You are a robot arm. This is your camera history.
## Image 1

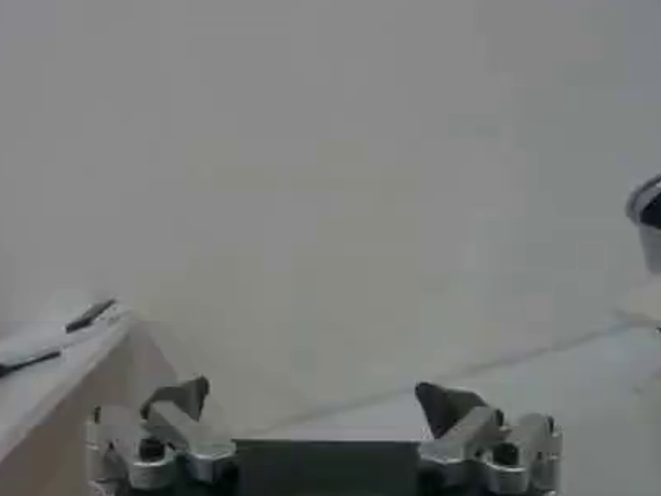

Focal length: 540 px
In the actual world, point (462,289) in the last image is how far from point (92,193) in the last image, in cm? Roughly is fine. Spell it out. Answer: Forty-seven centimetres.
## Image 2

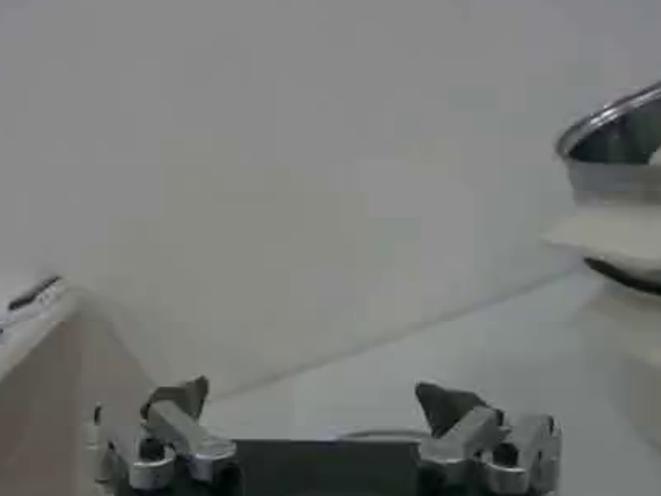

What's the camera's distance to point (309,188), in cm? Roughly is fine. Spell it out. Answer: Sixty-four centimetres.
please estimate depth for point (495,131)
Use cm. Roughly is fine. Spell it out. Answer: Sixty-three centimetres.
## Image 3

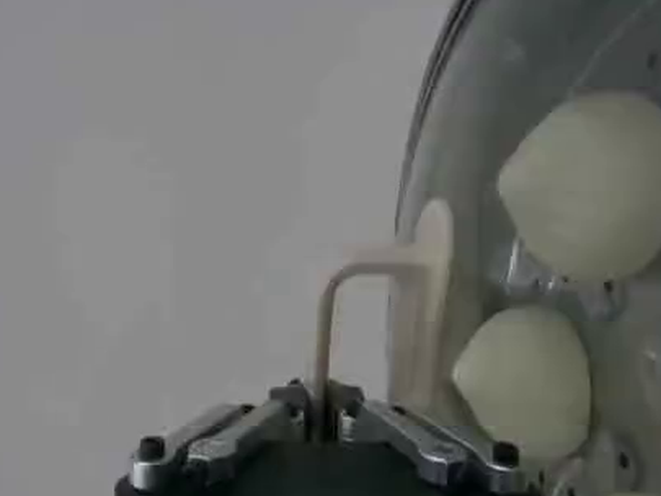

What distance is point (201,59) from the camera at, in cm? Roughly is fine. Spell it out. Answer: Forty-seven centimetres.
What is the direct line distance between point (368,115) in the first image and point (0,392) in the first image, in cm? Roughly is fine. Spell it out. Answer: Forty-nine centimetres.
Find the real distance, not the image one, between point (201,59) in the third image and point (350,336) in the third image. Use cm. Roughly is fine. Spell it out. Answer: Twenty-nine centimetres.
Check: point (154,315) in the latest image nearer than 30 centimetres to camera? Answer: No.
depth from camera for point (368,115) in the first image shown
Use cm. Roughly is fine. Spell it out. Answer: Sixty-two centimetres.
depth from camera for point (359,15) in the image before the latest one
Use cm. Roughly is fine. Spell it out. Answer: Fifty-nine centimetres.
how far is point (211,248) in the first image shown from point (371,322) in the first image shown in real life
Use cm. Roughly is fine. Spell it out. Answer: Twenty-two centimetres.
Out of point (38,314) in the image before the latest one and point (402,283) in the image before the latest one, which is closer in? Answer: Point (38,314) in the image before the latest one.
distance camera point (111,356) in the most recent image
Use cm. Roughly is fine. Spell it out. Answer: Forty-nine centimetres.
